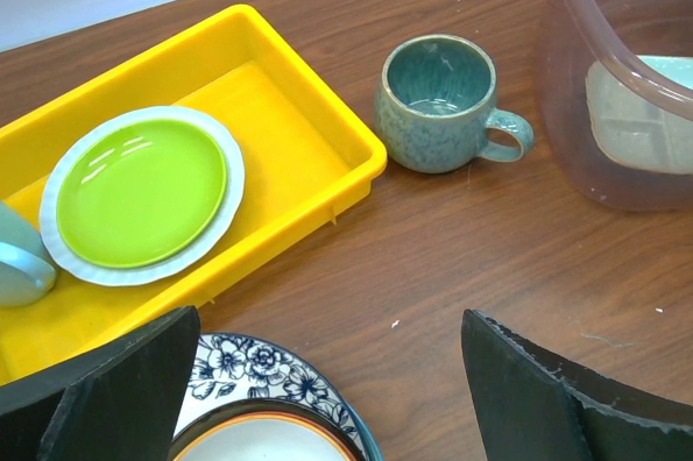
Query: I want to add a text label beside the grey-green mug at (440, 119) on its side away from the gripper. Should it go to the right or left of the grey-green mug?
Result: Right.
Query: Coming at the grey-green mug from the side opposite the gripper: is that from the right or left in the image?
Result: Right.
